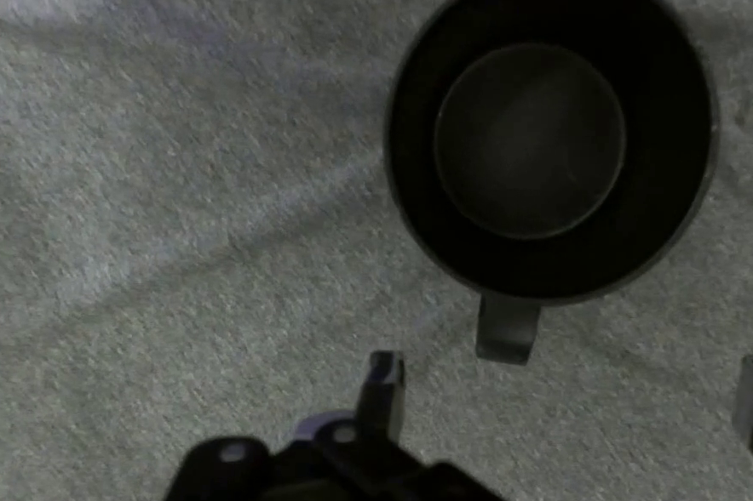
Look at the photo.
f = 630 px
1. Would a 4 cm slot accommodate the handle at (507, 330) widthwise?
yep
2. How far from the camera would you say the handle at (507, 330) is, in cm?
18 cm
